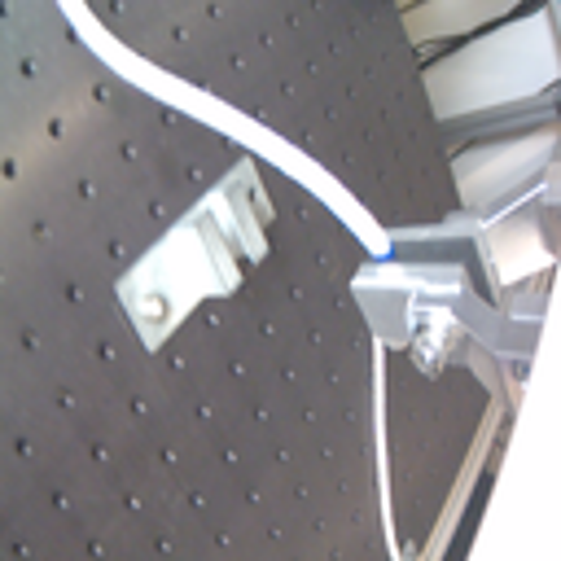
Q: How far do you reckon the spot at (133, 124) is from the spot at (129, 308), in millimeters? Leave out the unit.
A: 64
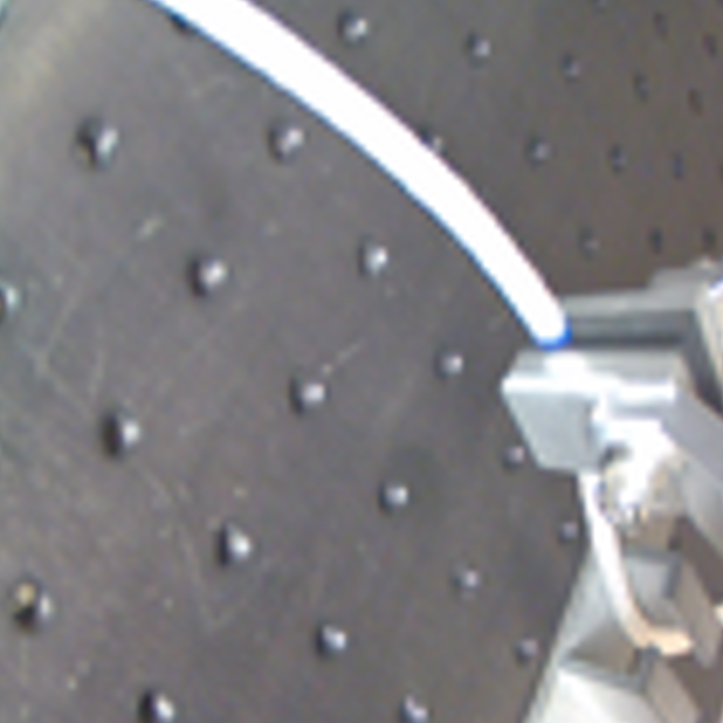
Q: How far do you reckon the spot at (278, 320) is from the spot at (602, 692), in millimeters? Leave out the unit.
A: 99
